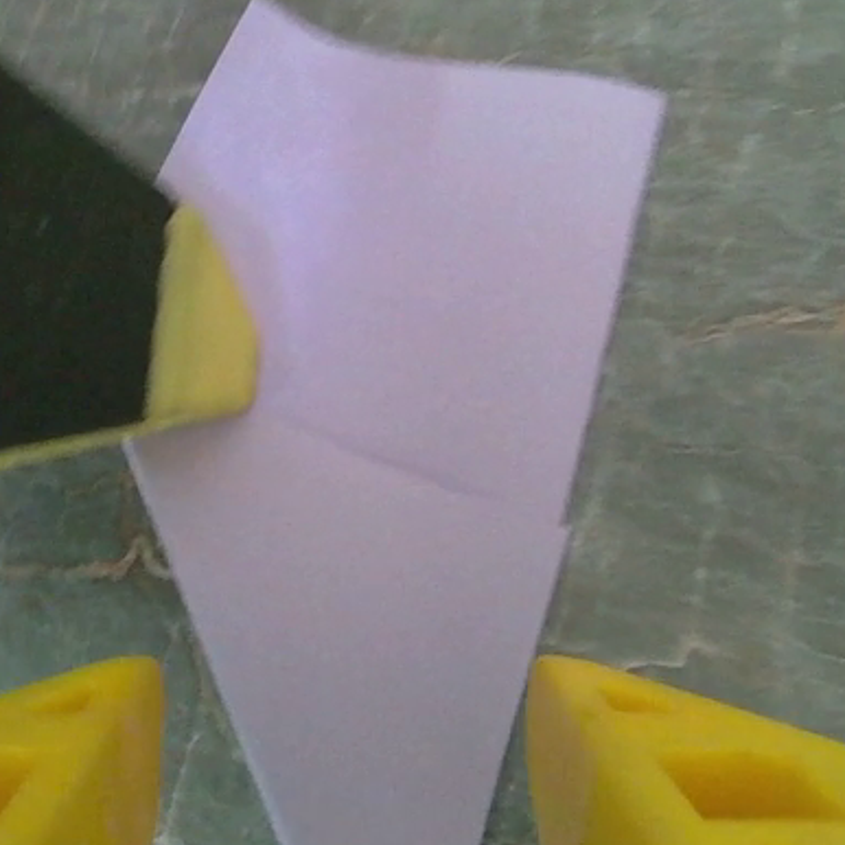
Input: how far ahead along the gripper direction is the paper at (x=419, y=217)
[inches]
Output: Estimated 4.6 inches.
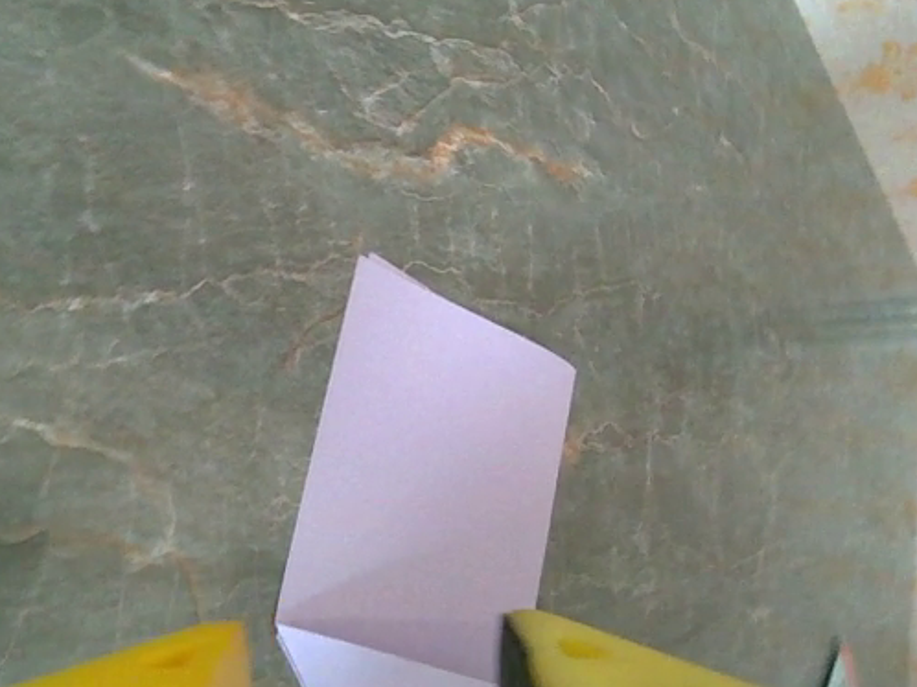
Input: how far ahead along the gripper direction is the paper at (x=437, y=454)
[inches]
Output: Estimated 4.4 inches.
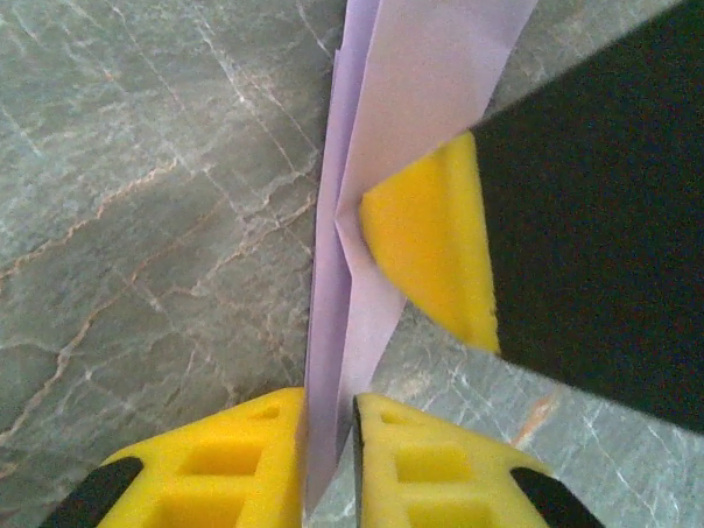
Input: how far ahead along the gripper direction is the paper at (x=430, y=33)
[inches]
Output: Estimated 1.9 inches.
